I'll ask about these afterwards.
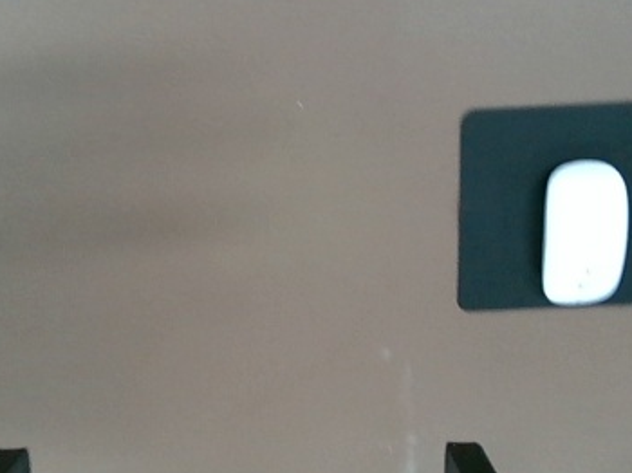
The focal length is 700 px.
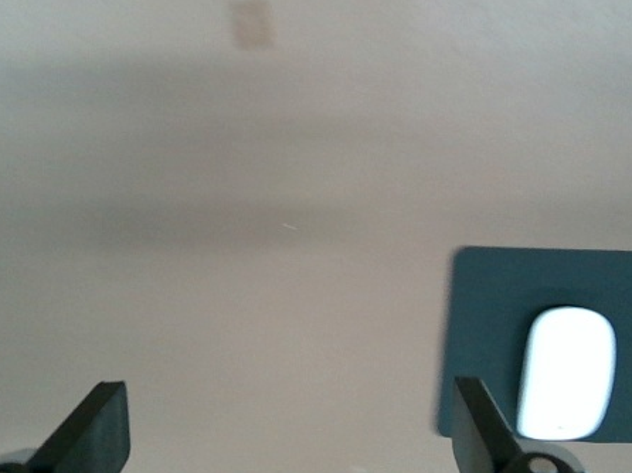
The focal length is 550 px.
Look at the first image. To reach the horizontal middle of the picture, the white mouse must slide left.
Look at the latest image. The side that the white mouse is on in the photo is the right.
